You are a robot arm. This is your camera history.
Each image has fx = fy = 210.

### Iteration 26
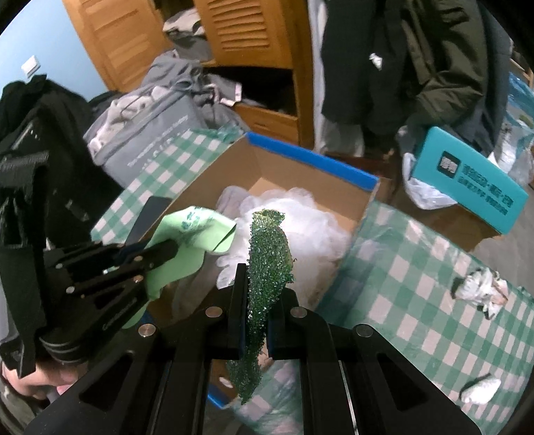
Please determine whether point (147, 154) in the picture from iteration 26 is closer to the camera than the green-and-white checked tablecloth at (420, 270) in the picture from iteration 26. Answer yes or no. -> No

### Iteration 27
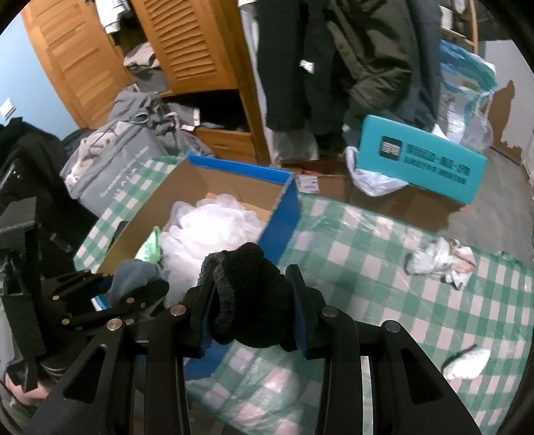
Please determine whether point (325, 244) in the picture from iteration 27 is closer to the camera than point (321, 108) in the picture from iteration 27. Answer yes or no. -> Yes
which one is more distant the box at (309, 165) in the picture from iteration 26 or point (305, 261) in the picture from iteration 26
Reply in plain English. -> The box at (309, 165) in the picture from iteration 26.
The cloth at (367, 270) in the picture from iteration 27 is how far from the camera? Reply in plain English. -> Maybe 30.2 centimeters.
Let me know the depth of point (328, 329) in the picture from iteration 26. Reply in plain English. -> Approximately 7.0 centimeters.
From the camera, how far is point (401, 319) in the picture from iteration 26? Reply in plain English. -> Depth: 24.0 centimeters.
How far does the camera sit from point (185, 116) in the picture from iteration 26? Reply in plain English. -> Point (185, 116) in the picture from iteration 26 sits about 56.1 centimeters away.
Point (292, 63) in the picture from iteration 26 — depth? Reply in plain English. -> About 55.6 centimeters from the camera.
